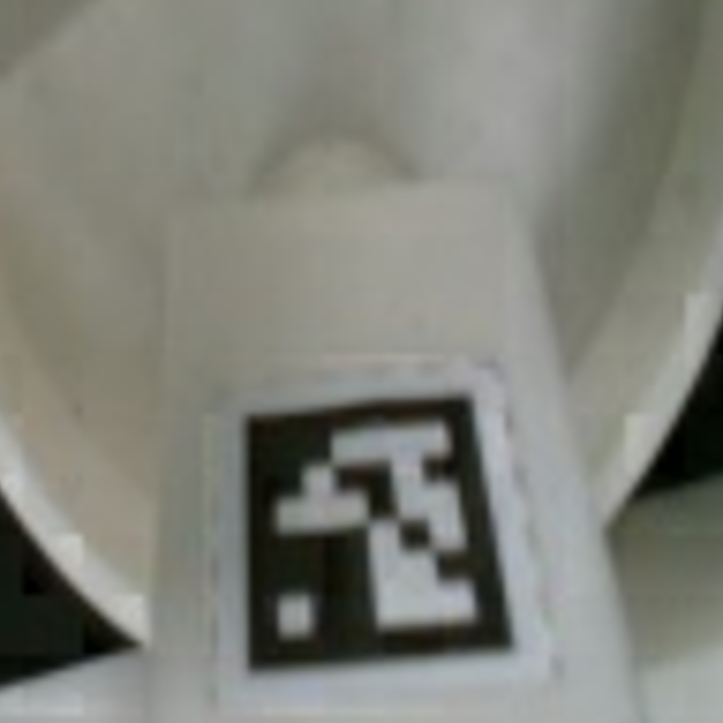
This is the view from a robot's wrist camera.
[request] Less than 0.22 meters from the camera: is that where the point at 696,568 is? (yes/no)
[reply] Yes.
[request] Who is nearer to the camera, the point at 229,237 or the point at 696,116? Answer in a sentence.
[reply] Of the point at 229,237 and the point at 696,116, the camera is closer to the point at 229,237.
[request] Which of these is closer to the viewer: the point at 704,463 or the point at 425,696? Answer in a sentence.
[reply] Between the point at 704,463 and the point at 425,696, the one closer to the camera is the point at 425,696.
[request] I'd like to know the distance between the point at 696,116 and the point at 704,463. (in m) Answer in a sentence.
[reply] From the point at 696,116 to the point at 704,463 it is 0.033 meters.
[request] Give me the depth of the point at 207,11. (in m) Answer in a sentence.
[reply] The distance from the camera to the point at 207,11 is 0.150 meters.
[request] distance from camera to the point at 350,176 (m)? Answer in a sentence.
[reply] The distance between the lens and the point at 350,176 is 0.151 meters.
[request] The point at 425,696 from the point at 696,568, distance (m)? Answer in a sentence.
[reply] The point at 696,568 lies at a distance from the point at 425,696 of about 0.077 meters.
